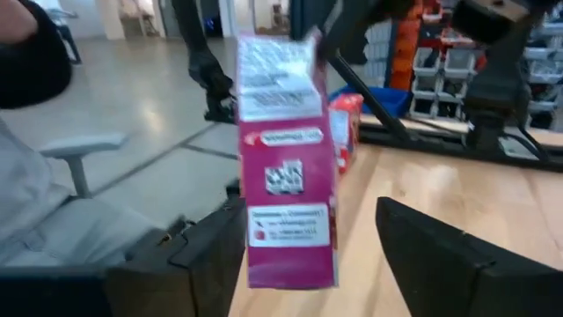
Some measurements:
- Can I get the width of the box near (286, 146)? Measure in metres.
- 0.039m
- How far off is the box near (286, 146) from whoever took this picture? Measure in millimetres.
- It's about 121mm away.
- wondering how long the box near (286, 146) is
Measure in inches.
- I make the box near (286, 146) about 4.3in.
